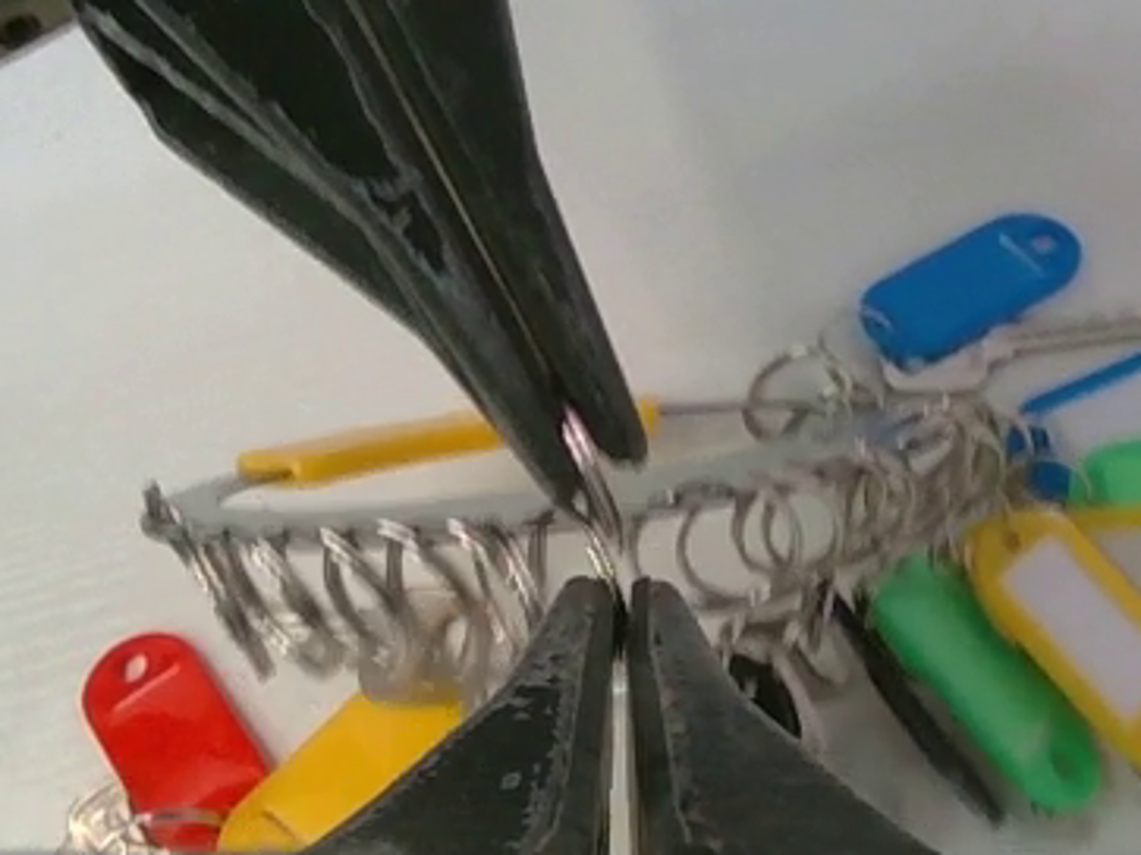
1. If this photo were printed on thin paper and viewed through the back against a light, would the blue tag at pixel column 997, row 268 appear to the right or left of the red-tagged key at pixel column 183, row 755?
left
2. Sweeping the red-tagged key at pixel column 183, row 755 away from the blue tag at pixel column 997, row 268 means moving it which way in the image, right or left?
left
